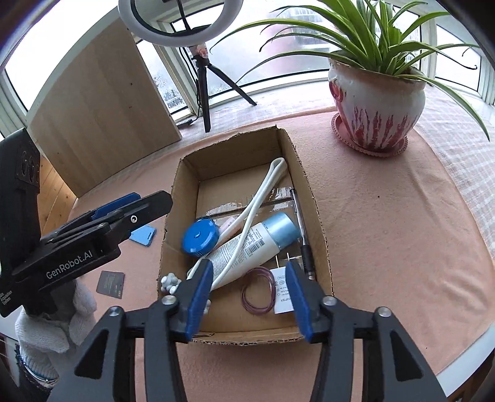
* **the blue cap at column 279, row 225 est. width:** 0.029 meters
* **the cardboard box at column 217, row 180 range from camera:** 0.318 meters
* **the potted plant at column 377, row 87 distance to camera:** 0.152 meters
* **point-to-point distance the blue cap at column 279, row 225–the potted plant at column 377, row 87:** 0.213 meters
